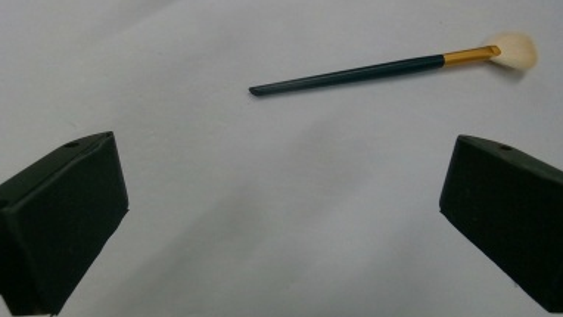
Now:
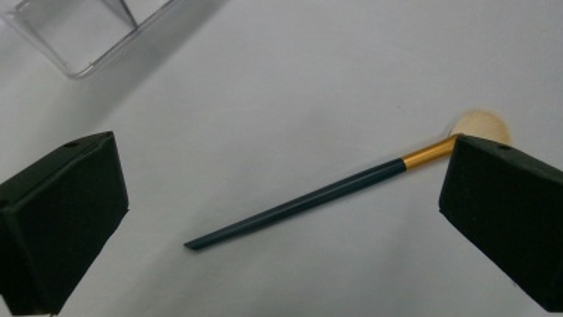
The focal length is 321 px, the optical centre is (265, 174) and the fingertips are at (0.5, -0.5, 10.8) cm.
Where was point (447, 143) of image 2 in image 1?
[482, 50]
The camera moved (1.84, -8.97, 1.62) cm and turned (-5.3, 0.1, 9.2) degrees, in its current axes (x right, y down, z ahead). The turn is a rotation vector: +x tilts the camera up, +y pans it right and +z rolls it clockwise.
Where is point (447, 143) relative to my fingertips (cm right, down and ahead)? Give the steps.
In image 1: (482, 50)
Lens distortion: small
With the camera's turn undone = (482, 50) rotated by (5.3, -0.1, -9.2) degrees = (465, -21)
Shift in y = -21 - 143 = -164 px
Pixels from centre = -21 - 174 = -195 px
Depth = (focal length * move down - pixels from centre * move ahead) / shift = (321 * (-8.97) - (-195) * 1.62) / (-164) = (-2879.37 - (-315.9)) / (-164) = -2563.47 / (-164) = 15.6 cm
Right of the camera = (x - centre x) * depth / focal length = (447 - 265) * 15.6 / 321 = 8.8 cm
Down from the camera = (y - centre y) * depth / focal length = (143 - 174) * 15.6 / 321 = -1.5 cm
Offset = (right, down, depth) - fingertips = (8.8, -1.5, 15.6) - (0.5, -0.5, 10.8) = (8.3, -1.0, 4.8) cm
Between the fingers? no
